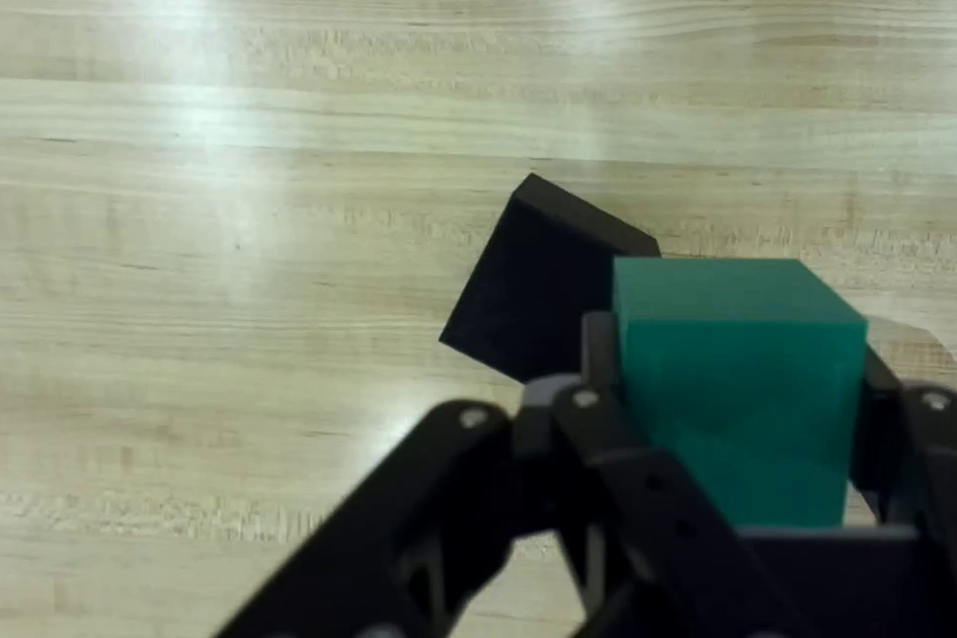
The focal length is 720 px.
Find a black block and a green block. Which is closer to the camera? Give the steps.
Black block: pixel (540, 280), depth ≈ 27.4 cm
Green block: pixel (742, 338), depth ≈ 13.2 cm
Depths: 13.2 < 27.4
Answer: green block
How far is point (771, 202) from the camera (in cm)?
33.0
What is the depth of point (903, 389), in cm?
12.9
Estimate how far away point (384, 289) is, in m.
0.351
